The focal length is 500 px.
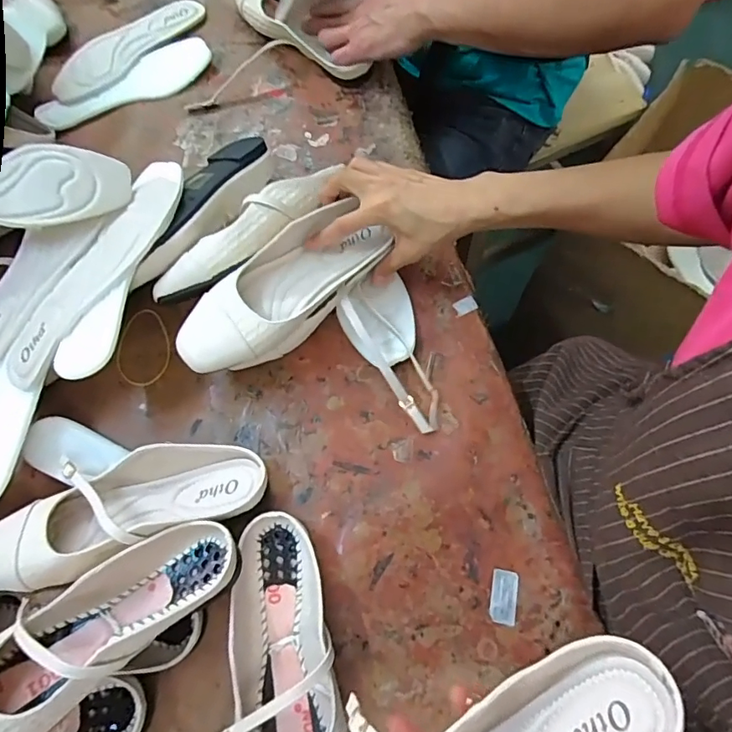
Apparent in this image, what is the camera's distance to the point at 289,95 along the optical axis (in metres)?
0.628

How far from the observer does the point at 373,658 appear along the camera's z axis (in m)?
0.400

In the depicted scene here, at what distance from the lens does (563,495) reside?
42.0 cm

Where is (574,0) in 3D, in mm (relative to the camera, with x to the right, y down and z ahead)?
(181, -317, 435)

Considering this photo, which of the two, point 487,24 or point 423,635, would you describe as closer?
point 423,635

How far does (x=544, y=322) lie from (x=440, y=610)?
63.4cm

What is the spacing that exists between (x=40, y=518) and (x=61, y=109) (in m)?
0.513

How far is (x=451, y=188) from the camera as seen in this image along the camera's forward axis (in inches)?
17.41

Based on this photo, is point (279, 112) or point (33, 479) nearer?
point (33, 479)

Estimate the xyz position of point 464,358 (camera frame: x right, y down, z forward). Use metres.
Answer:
(0.095, -0.007, 0.484)

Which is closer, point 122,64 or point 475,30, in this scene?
point 475,30

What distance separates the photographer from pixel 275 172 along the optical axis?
0.580 meters

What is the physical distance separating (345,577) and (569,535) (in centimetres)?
18.9

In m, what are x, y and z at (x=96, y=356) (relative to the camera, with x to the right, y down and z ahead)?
(-0.222, -0.008, 0.413)

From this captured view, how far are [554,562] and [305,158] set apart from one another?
1.639ft

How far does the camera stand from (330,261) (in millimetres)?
484

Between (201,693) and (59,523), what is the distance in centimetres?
18.1

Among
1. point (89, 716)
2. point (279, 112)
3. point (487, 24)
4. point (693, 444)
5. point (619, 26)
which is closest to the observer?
point (693, 444)

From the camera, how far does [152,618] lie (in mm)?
376

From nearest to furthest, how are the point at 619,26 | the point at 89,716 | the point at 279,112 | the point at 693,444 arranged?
1. the point at 693,444
2. the point at 89,716
3. the point at 619,26
4. the point at 279,112

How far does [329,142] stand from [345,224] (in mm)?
195

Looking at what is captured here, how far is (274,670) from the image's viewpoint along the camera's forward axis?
39.6 cm

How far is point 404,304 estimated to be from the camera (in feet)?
1.666
